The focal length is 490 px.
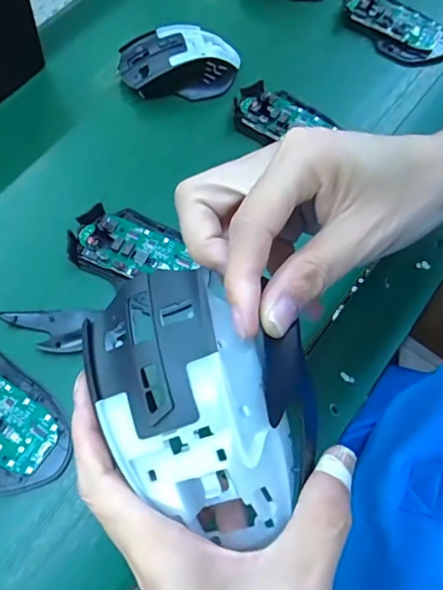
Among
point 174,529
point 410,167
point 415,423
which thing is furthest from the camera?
point 415,423

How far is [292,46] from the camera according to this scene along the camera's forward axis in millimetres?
495

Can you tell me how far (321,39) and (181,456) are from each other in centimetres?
47.2

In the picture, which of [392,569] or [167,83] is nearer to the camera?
[392,569]

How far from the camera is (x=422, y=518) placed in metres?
0.25

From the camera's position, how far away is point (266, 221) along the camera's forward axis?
0.18 m

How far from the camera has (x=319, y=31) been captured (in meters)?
0.52

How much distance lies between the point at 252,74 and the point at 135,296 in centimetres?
35.9

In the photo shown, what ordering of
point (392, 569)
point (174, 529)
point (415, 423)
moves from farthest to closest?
point (415, 423) > point (392, 569) > point (174, 529)

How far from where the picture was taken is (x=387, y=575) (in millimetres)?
248

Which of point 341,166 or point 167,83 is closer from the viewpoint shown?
point 341,166

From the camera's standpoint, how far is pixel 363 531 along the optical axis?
11.14 inches

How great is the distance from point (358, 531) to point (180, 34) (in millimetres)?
423

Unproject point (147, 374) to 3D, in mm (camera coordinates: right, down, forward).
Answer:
(-29, 30, 176)

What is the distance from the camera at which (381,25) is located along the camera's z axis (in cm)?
51.8

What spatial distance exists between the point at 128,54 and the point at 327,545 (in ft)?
1.47

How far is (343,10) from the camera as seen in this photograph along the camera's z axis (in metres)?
0.53

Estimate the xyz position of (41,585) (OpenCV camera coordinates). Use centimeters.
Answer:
(-11.9, 19.1, 30.2)

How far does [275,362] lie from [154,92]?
13.97 inches

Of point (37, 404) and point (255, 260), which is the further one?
point (37, 404)

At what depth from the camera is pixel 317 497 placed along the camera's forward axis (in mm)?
177

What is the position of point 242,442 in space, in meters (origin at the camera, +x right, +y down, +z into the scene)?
(0.006, 0.053, 0.173)

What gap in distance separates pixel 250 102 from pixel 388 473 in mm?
331
